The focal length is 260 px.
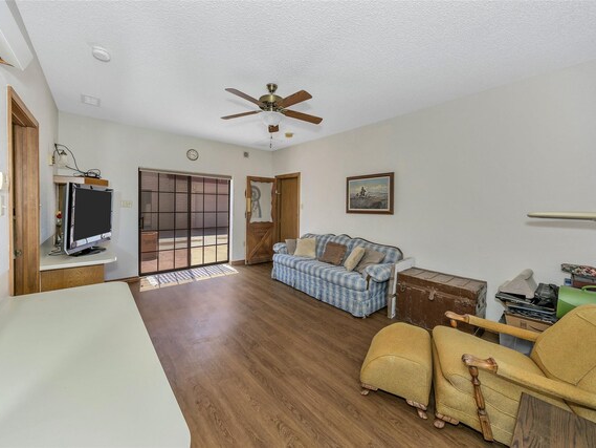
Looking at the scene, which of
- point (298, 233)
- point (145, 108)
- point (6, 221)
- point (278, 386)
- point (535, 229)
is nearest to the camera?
point (6, 221)

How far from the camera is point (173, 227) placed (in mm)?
5066

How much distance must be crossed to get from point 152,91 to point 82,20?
1.13 m

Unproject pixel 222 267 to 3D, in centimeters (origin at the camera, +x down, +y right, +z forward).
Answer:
(91, -161, 544)

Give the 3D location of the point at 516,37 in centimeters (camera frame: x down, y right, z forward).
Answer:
(-140, 164, 196)

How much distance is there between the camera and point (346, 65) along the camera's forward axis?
234 centimetres

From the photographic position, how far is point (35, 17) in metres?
1.79

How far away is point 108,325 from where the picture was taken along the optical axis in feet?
3.66

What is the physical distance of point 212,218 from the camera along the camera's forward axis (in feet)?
18.4

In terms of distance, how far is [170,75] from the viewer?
2.55 m

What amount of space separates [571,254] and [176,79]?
4.14 meters

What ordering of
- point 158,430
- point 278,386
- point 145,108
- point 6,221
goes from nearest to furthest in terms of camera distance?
1. point 158,430
2. point 6,221
3. point 278,386
4. point 145,108

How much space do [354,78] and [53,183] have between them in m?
3.77

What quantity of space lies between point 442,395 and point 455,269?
183 cm

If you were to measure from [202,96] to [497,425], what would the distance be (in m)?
3.82

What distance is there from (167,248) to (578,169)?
584cm

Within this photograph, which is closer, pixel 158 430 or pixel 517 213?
pixel 158 430

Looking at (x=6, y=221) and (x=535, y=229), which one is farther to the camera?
(x=535, y=229)

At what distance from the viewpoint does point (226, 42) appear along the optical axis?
2032 millimetres

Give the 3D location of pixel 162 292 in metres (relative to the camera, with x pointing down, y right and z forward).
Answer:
(1.03, -2.06, 3.86)

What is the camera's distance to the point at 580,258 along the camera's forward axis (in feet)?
7.66

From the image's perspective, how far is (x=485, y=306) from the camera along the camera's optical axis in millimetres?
2864

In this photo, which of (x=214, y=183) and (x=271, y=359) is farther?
(x=214, y=183)
